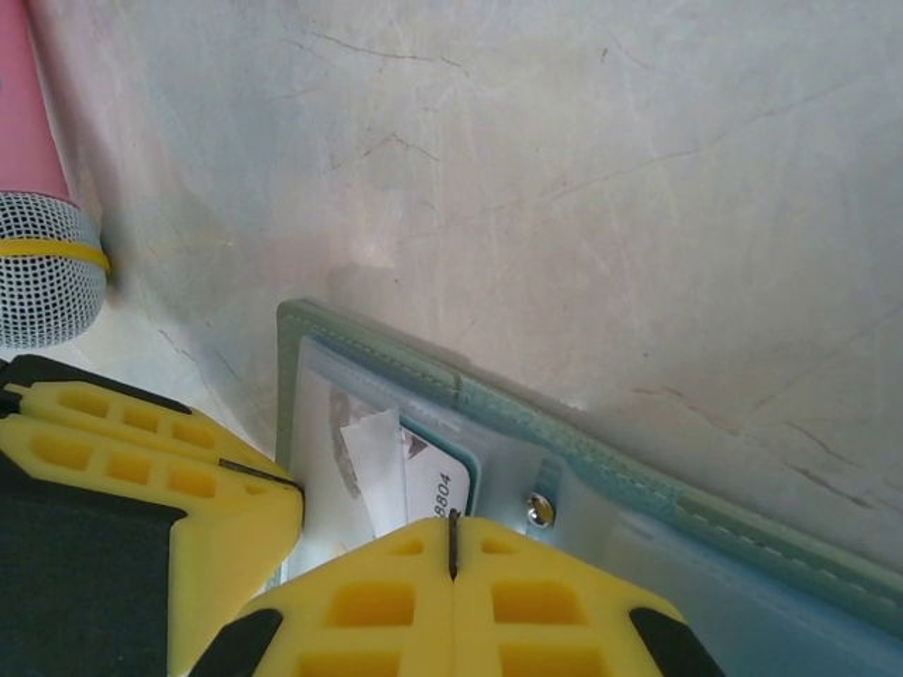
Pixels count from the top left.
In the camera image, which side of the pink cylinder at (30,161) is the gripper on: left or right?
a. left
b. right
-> b. right
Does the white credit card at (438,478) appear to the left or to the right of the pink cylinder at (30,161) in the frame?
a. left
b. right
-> b. right
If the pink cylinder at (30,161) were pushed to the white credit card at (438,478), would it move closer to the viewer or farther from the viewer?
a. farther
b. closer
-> b. closer
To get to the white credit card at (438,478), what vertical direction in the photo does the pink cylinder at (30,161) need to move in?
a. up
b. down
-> b. down
